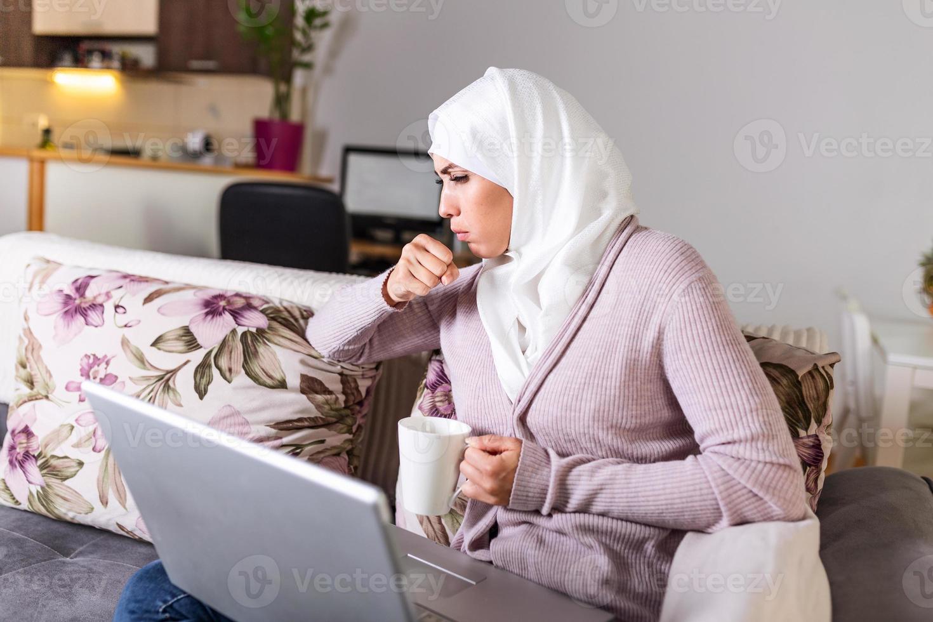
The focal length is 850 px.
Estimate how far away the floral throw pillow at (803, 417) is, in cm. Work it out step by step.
Edge pixels: (745, 331), (814, 511)
True size ≈ 27.4 cm
Size in pixels = sqrt((814 - 745)^2 + (511 - 331)^2) = 193 px
Distance from the camera = focal length * true size / size in pixels = 850 * 27.4 / 193 = 120.7 cm
